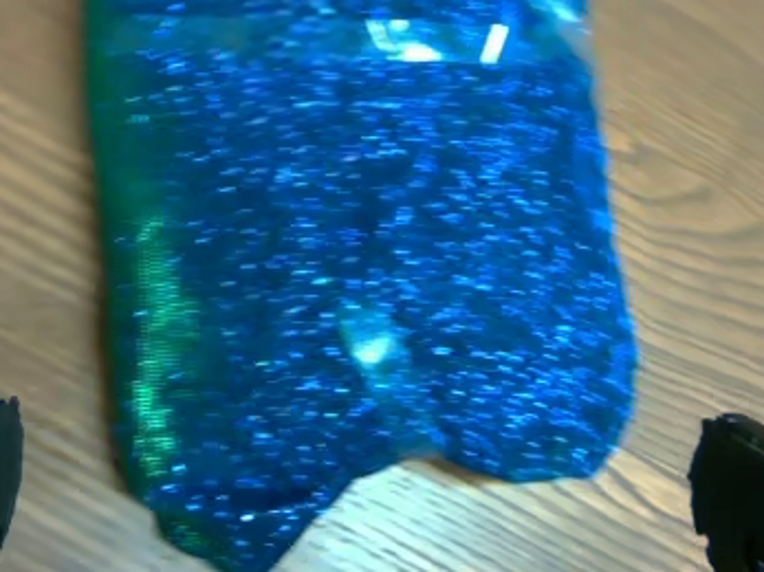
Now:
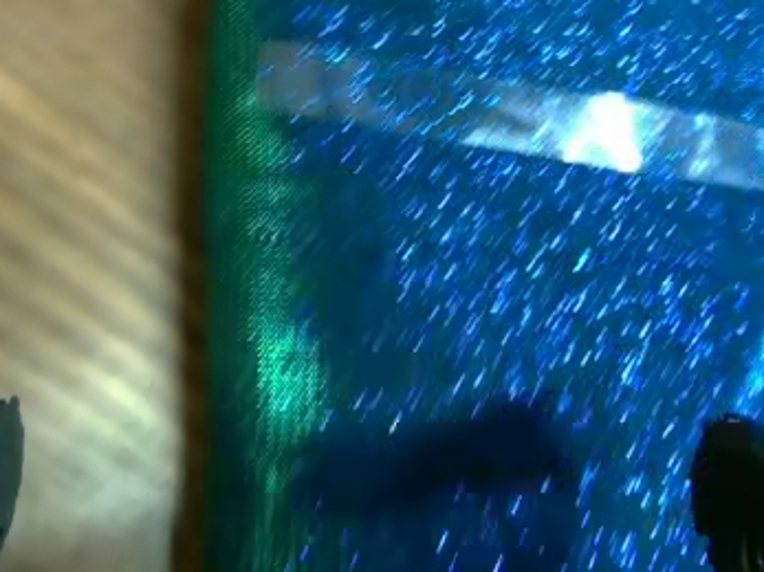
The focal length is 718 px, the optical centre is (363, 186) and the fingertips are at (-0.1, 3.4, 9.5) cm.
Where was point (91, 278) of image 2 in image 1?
[31, 180]
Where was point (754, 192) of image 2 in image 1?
[470, 66]
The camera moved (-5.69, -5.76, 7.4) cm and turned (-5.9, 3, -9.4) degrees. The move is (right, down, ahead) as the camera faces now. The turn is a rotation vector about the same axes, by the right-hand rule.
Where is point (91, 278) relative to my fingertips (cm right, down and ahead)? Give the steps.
Match in image 1: (31, 180)
Lens distortion: small
Corrected for the turn = (31, 180) rotated by (5.9, -3, 9.4) degrees = (-8, 45)
Disparity in y = 45 - 278 = -233 px
Pixels from centre = 45 - 186 = -141 px
Depth = (focal length * move down - pixels from centre * move ahead) / disparity = (718 * (-5.76) - (-141) * 7.4) / (-233) = (-4135.68 - (-1043.4)) / (-233) = -3092.28 / (-233) = 13.3 cm
Right of the camera = (x - centre x) * depth / focal length = (91 - 363) * 13.3 / 718 = -5.0 cm
Down from the camera = (y - centre y) * depth / focal length = (278 - 186) * 13.3 / 718 = 1.7 cm
From the fingertips = (right, down, depth) - fingertips = (-5.0, 1.7, 13.3) - (-0.1, 3.4, 9.5) = (-4.9, -1.7, 3.8) cm
Would closing now pinch that exact spot? no
